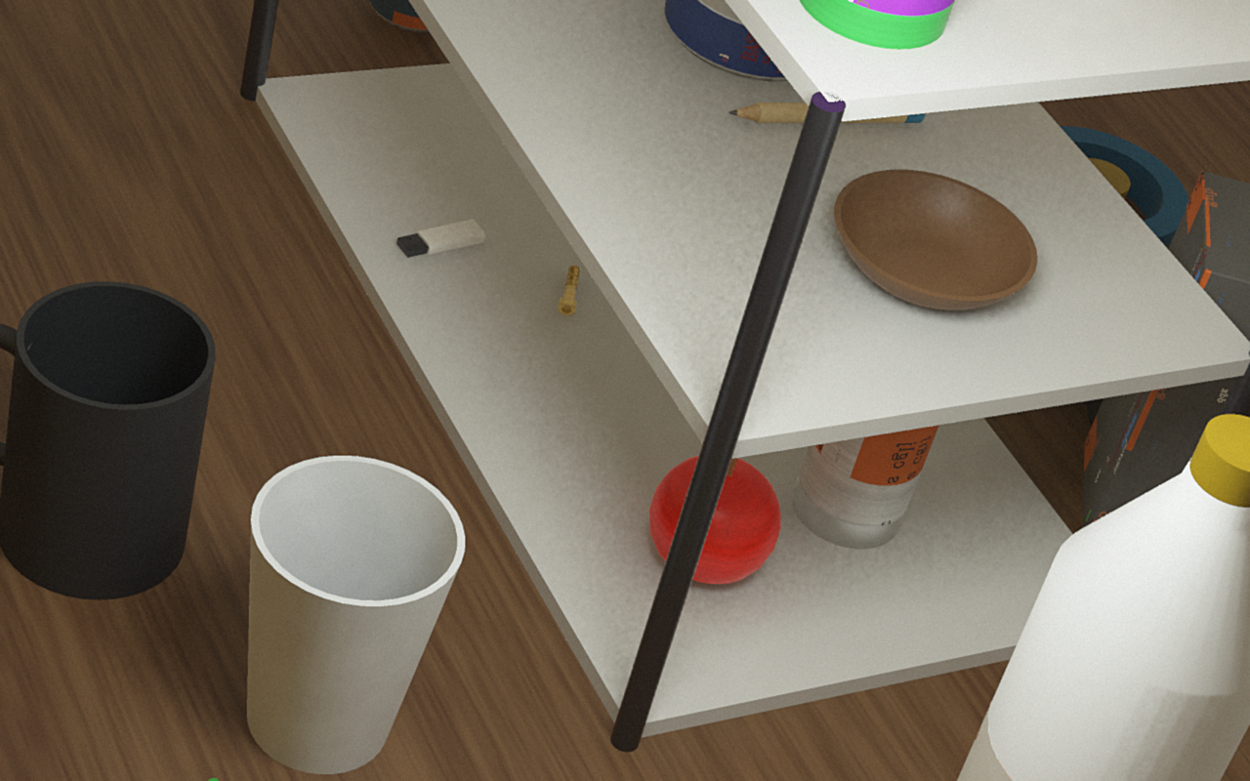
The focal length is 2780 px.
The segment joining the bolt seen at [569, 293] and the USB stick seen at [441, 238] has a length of 0.07 m.
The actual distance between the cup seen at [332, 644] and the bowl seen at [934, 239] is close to 0.33 m.
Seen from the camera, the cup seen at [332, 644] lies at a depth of 1.09 m.
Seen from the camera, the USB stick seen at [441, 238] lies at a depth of 1.43 m.
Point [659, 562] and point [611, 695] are 0.09 m apart.
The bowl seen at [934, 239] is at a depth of 1.23 m.
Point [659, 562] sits 1.29 m from the camera.
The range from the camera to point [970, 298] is 1.17 m.
